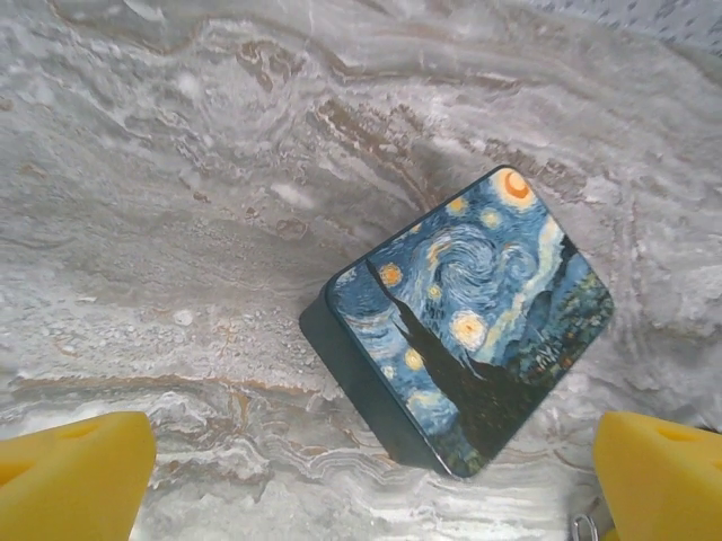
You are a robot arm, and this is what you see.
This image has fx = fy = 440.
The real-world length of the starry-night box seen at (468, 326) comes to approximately 0.182 m.
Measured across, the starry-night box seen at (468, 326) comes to 0.126 m.
